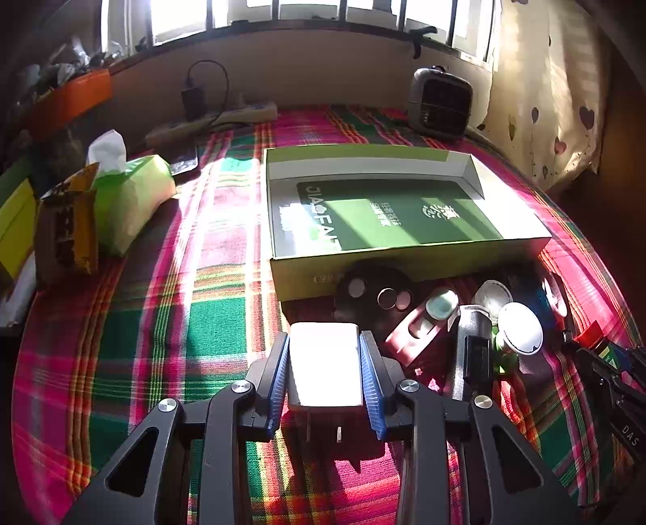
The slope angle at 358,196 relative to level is 0 degrees.
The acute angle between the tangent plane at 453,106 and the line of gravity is 6 degrees.
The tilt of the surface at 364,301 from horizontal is 35 degrees.
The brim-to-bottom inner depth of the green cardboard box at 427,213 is 3 centimetres.
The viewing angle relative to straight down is 42 degrees.
